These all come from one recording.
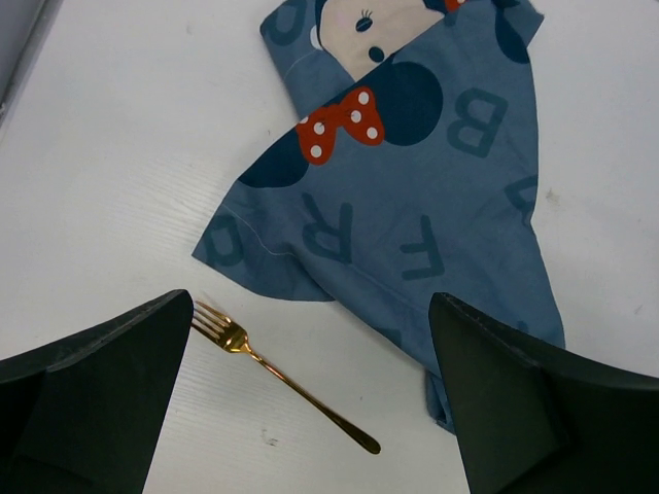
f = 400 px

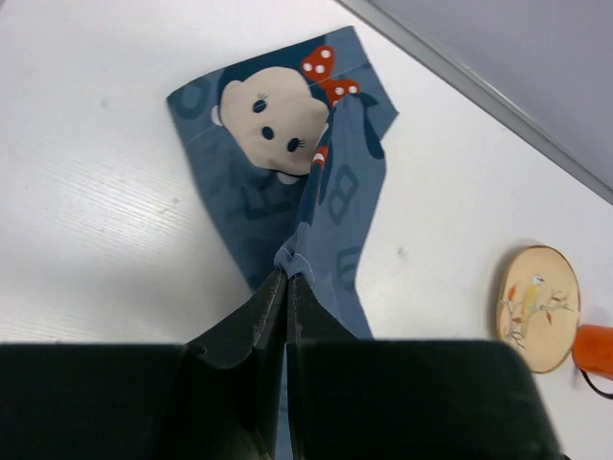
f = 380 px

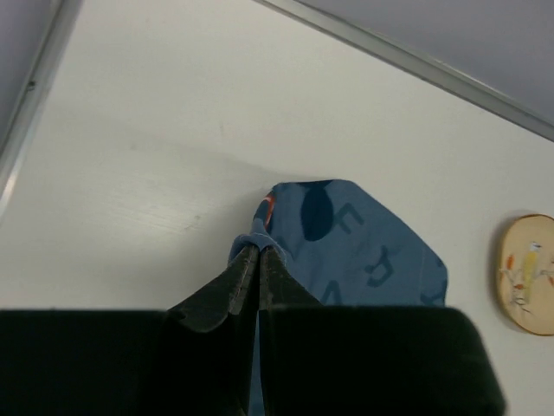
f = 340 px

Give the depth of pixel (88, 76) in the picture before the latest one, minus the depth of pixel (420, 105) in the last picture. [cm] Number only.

-18.5

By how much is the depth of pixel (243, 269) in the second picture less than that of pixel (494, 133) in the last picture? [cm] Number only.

17.6

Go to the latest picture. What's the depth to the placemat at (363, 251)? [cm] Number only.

45.6

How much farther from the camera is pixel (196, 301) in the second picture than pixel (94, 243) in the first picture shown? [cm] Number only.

5.5

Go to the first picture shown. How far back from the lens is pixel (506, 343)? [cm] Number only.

9.3

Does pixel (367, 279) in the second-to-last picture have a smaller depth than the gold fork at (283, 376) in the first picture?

no

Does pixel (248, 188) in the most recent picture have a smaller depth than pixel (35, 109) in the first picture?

no

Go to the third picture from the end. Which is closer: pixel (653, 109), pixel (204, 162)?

pixel (204, 162)

